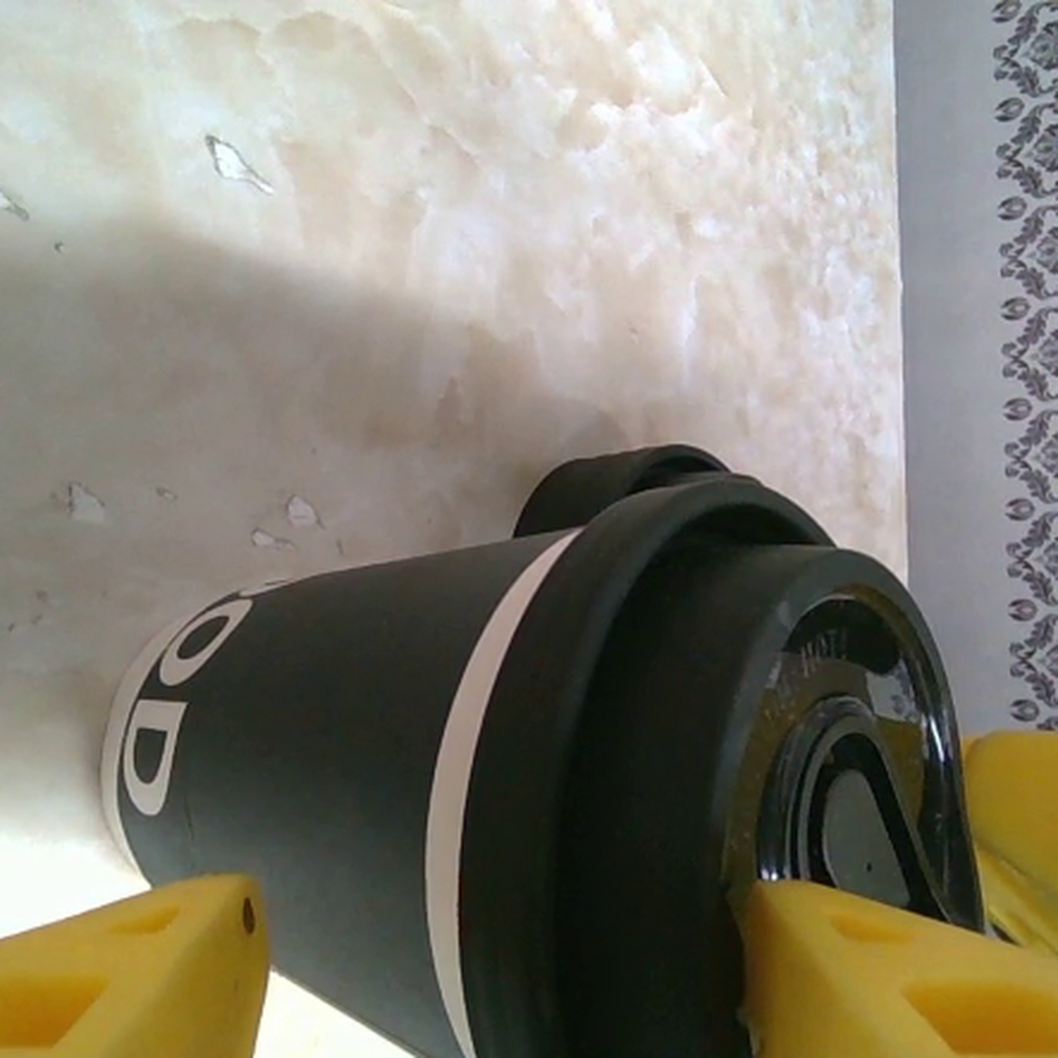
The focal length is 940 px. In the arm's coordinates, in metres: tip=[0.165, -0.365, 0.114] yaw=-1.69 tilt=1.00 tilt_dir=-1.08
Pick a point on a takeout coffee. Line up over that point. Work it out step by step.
Takeout coffee: pixel (347, 743)
Where the gripper would land: (503, 923)
Offset right in the image ≈ 0.000 m
Offset up in the image ≈ 0.016 m
Image right, in the arm's axes = (cos(yaw), sin(yaw)) = (cos(-1.69), sin(-1.69)) = (-0.119, -0.993)
Image up, in the arm's axes = (-sin(yaw), cos(yaw)) = (0.993, -0.119)
Move = offset right × image right + offset up × image up = 0.000 × (-0.119, -0.993) + 0.016 × (0.993, -0.119) = (0.016, -0.002) m
Target = tip + move = (0.165, -0.365) + (0.016, -0.002) = (0.181, -0.367) m
Length of the move = √(0.016² + (-0.002)²) = 0.016 m
Lined up before moving (within 0.02 m)? 0.016 < 0.02, so yes
